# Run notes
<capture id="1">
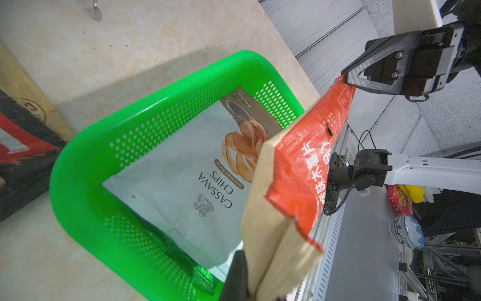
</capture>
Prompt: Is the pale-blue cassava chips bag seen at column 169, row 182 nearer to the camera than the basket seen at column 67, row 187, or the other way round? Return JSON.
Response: {"answer": "basket"}

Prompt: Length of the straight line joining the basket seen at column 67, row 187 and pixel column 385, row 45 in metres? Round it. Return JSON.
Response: {"answer_m": 0.35}

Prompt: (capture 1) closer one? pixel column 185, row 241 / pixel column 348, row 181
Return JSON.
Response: {"answer": "pixel column 185, row 241"}

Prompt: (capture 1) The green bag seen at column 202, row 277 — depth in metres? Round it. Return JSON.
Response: {"answer_m": 0.22}

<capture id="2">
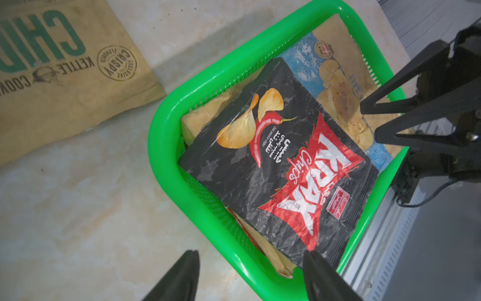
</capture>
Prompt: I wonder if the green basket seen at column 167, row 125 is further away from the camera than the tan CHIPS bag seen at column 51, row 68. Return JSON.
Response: {"answer": false}

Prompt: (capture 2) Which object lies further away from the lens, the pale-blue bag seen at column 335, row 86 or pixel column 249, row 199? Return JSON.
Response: {"answer": "pale-blue bag seen at column 335, row 86"}

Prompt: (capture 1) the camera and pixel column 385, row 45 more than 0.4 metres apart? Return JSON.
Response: {"answer": false}

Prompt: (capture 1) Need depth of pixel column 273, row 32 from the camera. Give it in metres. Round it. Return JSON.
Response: {"answer_m": 0.56}

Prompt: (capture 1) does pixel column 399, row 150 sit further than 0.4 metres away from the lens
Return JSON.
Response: {"answer": true}

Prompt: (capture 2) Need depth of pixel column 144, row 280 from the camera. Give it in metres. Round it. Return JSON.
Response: {"answer_m": 0.21}

